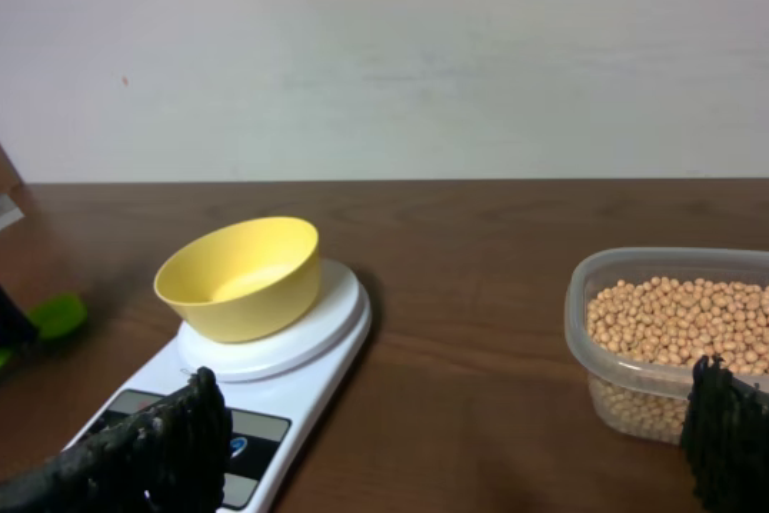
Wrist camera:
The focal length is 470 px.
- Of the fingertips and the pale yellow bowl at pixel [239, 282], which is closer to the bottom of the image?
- the fingertips
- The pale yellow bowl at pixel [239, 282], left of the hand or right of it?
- left
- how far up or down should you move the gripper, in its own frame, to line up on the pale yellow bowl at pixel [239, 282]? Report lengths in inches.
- 4.3 inches down
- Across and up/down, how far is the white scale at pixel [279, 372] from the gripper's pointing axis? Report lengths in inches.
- 4.5 inches left, then 5.1 inches down
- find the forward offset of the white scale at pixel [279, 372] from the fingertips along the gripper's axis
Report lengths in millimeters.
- 175 millimeters
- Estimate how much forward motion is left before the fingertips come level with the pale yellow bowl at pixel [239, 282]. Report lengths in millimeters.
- 265 millimeters
